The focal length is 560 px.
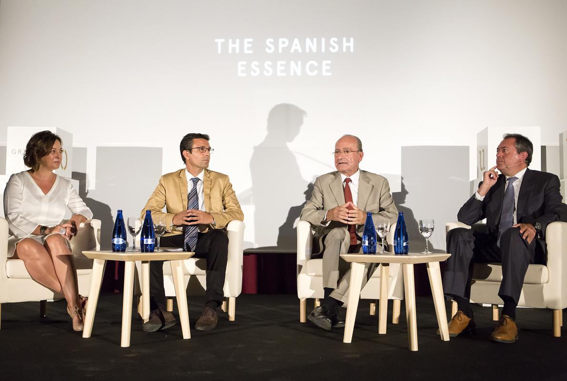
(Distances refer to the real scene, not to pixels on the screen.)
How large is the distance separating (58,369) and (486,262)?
7.48 feet

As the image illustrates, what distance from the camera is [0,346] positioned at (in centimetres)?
254

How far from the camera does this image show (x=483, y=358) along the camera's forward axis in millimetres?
2346

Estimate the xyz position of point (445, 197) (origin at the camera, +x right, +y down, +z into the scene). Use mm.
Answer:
(1318, 56, 4559)

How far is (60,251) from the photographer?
10.0ft

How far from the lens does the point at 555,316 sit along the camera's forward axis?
9.61 ft

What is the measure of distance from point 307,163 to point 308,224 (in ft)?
4.40

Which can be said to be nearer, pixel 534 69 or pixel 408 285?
pixel 408 285

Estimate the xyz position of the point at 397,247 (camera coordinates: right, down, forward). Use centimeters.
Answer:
(55, 27, 270)

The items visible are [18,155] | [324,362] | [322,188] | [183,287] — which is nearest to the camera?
[324,362]

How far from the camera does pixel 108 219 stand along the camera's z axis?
4691 mm

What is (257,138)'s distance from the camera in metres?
4.65

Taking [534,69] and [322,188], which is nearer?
[322,188]

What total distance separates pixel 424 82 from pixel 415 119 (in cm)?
31

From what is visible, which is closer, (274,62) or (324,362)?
(324,362)

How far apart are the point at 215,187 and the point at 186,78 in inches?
60.7

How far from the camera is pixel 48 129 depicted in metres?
4.52

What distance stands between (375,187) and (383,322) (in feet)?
3.13

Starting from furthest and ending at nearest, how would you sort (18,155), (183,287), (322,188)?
(18,155) > (322,188) > (183,287)

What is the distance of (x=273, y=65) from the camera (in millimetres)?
4695

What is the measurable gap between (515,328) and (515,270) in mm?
283

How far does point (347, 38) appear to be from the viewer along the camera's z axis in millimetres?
4660

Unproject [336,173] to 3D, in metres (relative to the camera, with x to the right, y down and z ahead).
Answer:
(0.35, -0.11, 3.66)
